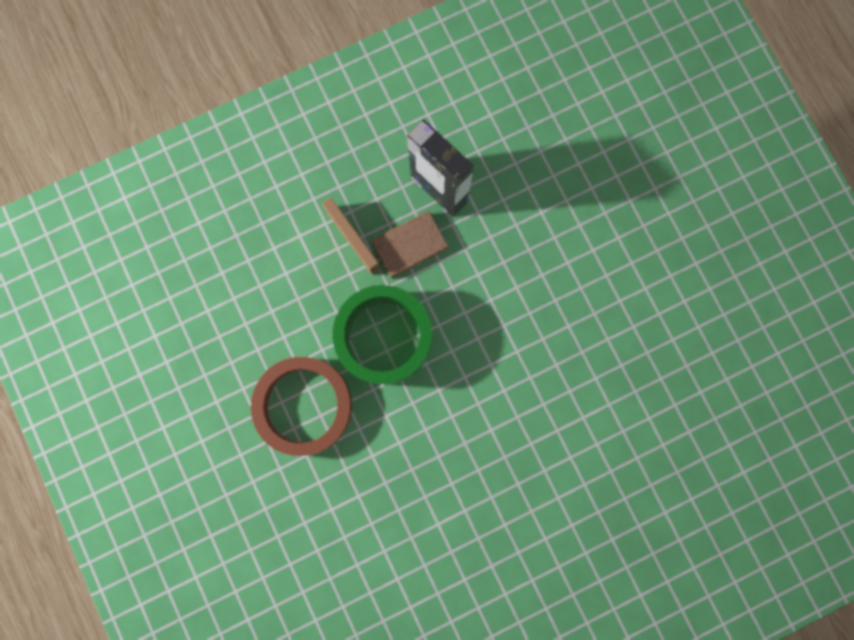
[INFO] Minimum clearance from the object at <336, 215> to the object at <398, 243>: 0.5 cm
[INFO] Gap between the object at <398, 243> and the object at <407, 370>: 1.4 cm
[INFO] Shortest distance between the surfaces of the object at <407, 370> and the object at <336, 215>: 1.9 cm
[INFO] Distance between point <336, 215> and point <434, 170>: 12.3 cm
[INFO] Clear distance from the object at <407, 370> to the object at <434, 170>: 10.1 cm
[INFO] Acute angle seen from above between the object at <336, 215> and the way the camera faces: 33 deg
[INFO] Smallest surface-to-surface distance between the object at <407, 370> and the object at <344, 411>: 1.1 cm
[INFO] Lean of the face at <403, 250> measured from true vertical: 90 deg
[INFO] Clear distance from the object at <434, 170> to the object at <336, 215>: 8.5 cm
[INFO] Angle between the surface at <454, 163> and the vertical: 90 deg
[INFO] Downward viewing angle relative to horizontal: 83 deg
